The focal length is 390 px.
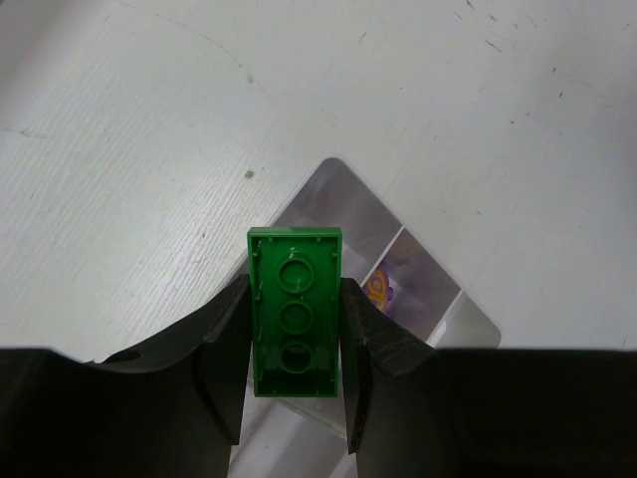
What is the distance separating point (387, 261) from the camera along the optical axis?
26.2 cm

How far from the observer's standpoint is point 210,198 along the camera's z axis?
0.937 ft

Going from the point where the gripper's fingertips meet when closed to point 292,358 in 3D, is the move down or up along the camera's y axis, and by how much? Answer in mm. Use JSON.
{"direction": "down", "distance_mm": 26}

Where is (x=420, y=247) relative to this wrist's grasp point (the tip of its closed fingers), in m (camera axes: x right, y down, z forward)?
(0.059, -0.014, 0.041)

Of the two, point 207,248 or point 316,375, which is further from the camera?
point 207,248

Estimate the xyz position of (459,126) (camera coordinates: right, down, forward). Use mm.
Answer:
(119, -93, 312)

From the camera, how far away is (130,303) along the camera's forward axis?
27.4 centimetres

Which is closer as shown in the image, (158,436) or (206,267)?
(158,436)

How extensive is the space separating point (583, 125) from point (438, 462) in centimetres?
37.4

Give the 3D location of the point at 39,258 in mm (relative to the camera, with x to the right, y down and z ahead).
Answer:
(-189, 11, 269)

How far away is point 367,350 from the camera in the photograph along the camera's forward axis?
0.262 feet

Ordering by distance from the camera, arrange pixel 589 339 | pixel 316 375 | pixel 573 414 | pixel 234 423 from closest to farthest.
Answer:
pixel 573 414 < pixel 234 423 < pixel 316 375 < pixel 589 339

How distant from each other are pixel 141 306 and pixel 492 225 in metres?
0.271

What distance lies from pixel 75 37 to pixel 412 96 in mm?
258

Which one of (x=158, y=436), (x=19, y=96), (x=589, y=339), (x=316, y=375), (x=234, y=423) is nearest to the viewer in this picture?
(x=158, y=436)

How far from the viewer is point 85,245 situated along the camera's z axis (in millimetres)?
273

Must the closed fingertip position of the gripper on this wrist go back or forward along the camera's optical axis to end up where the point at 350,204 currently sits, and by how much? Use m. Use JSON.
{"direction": "forward", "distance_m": 0.051}

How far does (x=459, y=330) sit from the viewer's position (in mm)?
270

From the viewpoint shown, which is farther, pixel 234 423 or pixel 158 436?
pixel 234 423

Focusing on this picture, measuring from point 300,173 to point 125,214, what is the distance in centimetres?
12.9

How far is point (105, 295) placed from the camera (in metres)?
0.272

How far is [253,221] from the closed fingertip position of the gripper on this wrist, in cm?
14.7

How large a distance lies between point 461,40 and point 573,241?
0.188m

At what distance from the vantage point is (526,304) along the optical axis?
306mm

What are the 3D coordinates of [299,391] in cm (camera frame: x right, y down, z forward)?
(-0.4, 5.6, 14.6)

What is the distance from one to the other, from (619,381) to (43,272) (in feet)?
1.042

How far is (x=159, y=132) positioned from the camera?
0.285 metres
